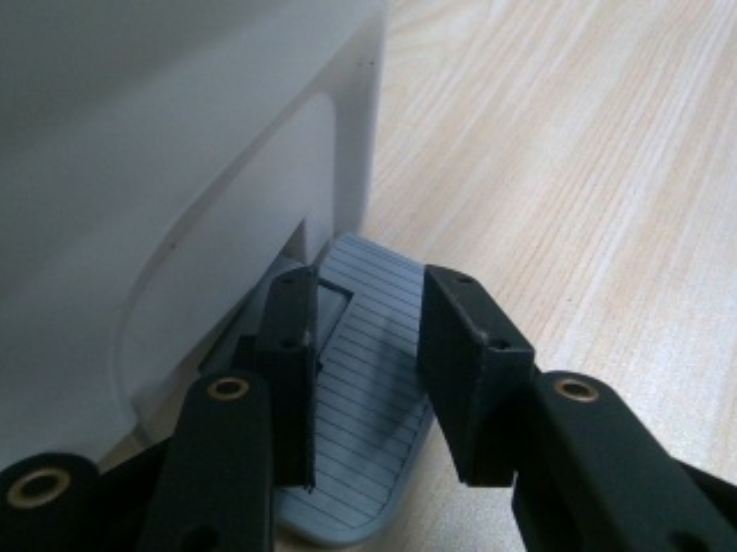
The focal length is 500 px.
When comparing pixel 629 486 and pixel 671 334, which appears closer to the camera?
pixel 629 486

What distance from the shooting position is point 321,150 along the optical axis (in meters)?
0.089

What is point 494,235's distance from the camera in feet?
0.500

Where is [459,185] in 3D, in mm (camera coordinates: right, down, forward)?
(29, -30, 165)

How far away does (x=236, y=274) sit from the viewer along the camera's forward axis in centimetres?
8.5

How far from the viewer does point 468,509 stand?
10.7 centimetres

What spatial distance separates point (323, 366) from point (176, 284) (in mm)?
37

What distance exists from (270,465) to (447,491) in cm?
6.5

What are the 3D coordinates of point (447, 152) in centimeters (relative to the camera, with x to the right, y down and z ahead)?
(2.7, -4.2, 17.4)

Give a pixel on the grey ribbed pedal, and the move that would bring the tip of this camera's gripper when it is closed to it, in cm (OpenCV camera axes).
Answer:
(362, 424), offset (-0.1, 2.0, -2.2)

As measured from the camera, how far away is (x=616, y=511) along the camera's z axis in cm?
4.8

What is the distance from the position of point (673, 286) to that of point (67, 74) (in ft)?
0.492

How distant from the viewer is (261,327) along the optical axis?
76 mm

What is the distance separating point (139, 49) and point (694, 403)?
0.439 feet

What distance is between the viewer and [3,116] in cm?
3.9

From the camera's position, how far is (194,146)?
6.0 cm

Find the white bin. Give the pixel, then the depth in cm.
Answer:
[70,196], 4.8 cm

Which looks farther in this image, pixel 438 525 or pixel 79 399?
pixel 438 525

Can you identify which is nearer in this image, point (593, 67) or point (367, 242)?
point (367, 242)
